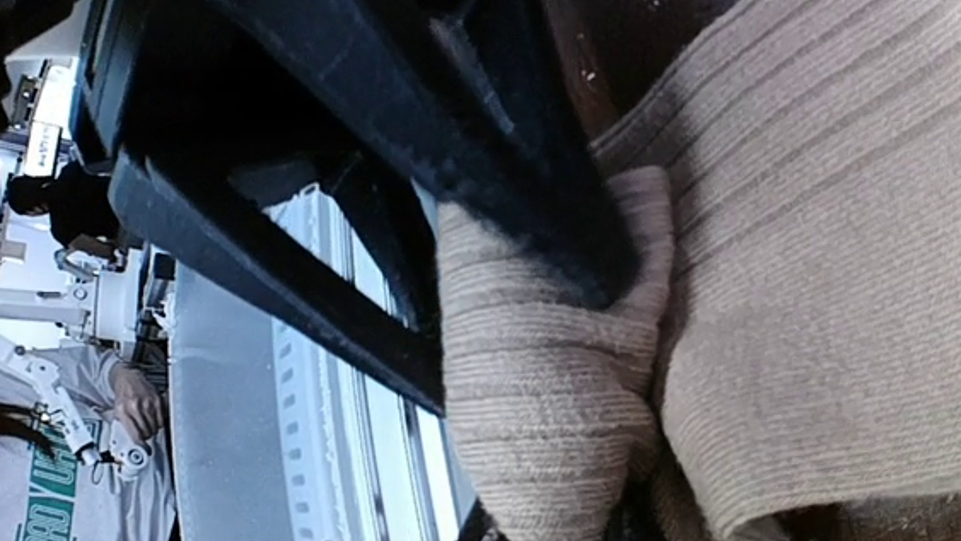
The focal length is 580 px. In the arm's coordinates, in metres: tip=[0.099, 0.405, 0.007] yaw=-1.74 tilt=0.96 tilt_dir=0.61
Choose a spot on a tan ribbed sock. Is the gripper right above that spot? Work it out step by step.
Tan ribbed sock: pixel (871, 139)
Where the gripper would land: (563, 511)
Gap right in the picture ≈ 0.056 m
Gap up in the picture ≈ 0.054 m
Picture right, in the arm's axes = (cos(yaw), sin(yaw)) = (cos(-1.74), sin(-1.74)) = (-0.168, -0.986)
Picture up, in the arm's axes = (-sin(yaw), cos(yaw)) = (0.986, -0.168)
Move = gap right × picture right + gap up × picture up = 0.056 × (-0.168, -0.986) + 0.054 × (0.986, -0.168) = (0.044, -0.064) m
Goal = tip + move = (0.099, 0.405) + (0.044, -0.064) = (0.143, 0.341) m
Distance to move = √(0.044² + (-0.064)²) = 0.078 m
Lined up (within 0.02 m)? 0.078 ≥ 0.02, so no
